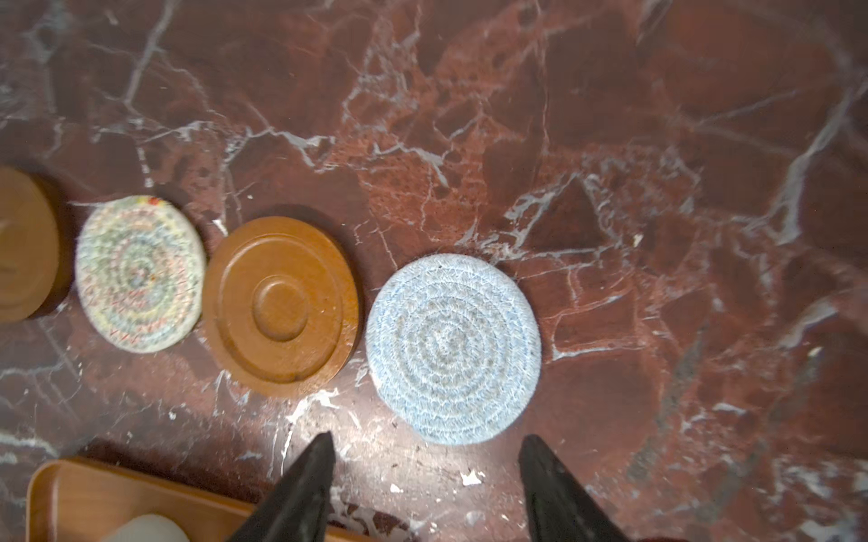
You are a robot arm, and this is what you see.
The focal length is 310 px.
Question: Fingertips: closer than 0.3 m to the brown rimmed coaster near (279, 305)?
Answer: yes

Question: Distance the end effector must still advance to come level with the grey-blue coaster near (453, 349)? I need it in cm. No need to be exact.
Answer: 8 cm

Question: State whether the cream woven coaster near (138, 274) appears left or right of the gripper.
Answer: left

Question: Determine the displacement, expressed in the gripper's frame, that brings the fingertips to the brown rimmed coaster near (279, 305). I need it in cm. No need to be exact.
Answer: 9 cm to the left / 2 cm down / 11 cm forward

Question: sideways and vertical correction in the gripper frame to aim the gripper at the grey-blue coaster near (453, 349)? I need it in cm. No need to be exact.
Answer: 2 cm to the right / 3 cm down

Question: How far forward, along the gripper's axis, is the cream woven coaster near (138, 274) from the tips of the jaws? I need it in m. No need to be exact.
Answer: 0.13 m

